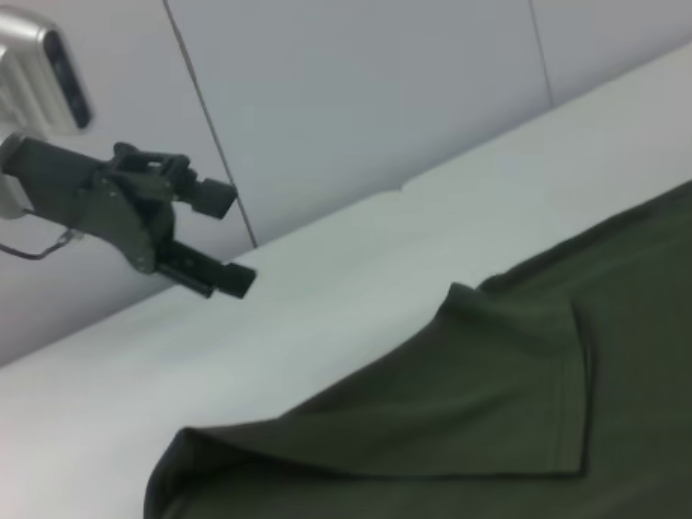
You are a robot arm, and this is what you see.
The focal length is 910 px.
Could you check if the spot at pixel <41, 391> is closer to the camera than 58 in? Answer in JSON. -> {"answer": true}
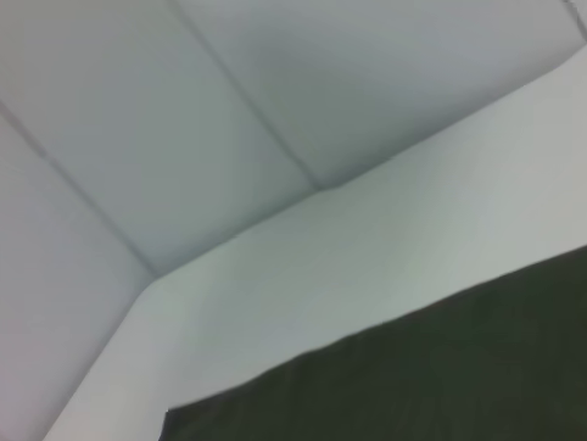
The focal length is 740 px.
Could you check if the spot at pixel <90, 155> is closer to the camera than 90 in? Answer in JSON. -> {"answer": true}
